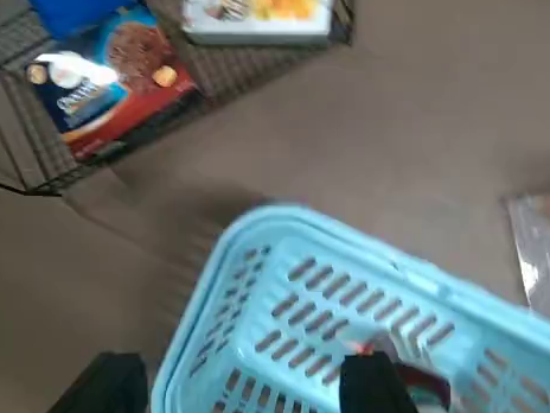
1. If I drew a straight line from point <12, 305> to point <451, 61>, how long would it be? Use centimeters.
The distance is about 60.6cm.
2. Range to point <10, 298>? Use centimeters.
That's 57.2cm.
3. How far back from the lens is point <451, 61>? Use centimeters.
Estimated at 51.8cm.
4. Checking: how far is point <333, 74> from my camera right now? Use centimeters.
The depth is 53.2cm.
